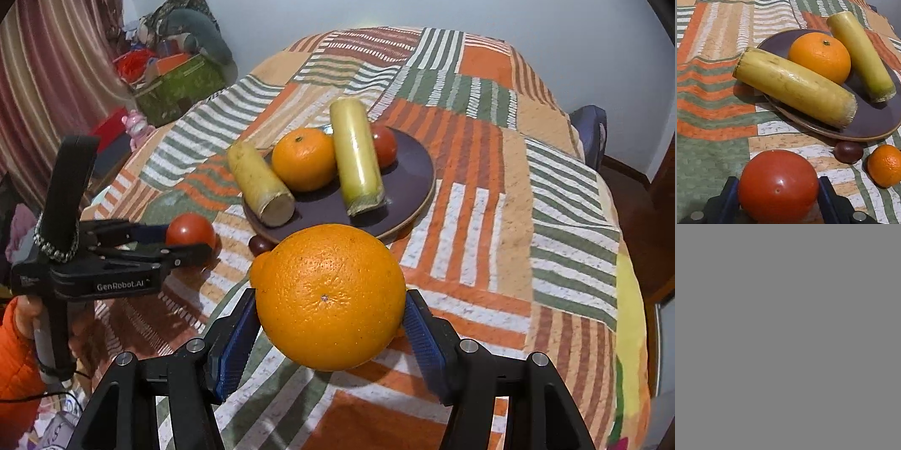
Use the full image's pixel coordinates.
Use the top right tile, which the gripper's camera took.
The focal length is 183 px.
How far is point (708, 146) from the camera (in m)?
0.14
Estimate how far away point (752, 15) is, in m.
0.28
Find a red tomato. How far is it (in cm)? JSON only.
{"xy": [778, 195], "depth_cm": 9.3}
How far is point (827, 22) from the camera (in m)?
0.18
